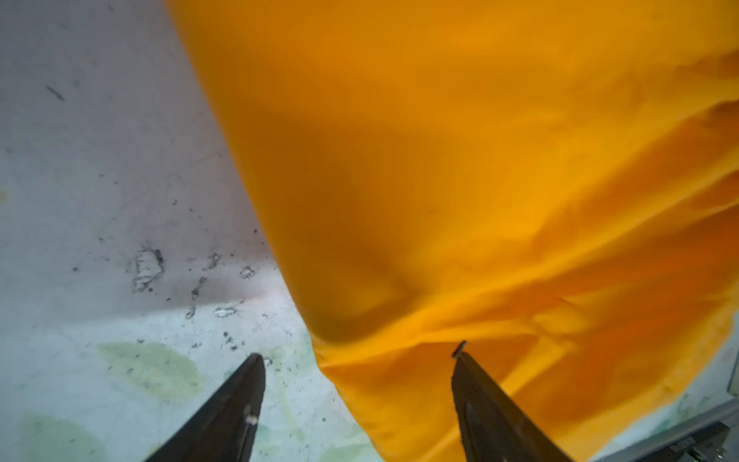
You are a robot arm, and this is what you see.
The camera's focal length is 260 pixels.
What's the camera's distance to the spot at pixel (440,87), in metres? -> Around 0.088 metres.
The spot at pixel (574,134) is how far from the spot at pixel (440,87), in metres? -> Around 0.058 metres.
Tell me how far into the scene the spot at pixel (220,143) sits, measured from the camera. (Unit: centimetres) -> Around 9.9 centimetres.
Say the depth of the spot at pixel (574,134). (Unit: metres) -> Around 0.100 metres.
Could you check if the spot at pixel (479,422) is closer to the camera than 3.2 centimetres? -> No.
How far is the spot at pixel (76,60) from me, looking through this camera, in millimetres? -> Around 82 millimetres.
